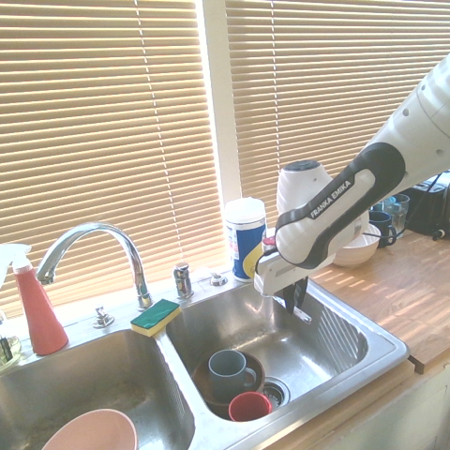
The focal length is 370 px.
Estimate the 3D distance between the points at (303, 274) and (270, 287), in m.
0.087
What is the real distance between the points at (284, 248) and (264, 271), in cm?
13.9
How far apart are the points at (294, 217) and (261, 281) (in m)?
0.207
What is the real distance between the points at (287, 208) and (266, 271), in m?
0.129
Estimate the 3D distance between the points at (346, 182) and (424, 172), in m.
0.096
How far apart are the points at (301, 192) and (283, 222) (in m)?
0.094
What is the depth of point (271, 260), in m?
0.723
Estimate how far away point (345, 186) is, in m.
0.496
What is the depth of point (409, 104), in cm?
45.6
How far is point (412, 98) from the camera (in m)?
0.454
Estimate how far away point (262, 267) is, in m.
0.717
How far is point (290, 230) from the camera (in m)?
0.573
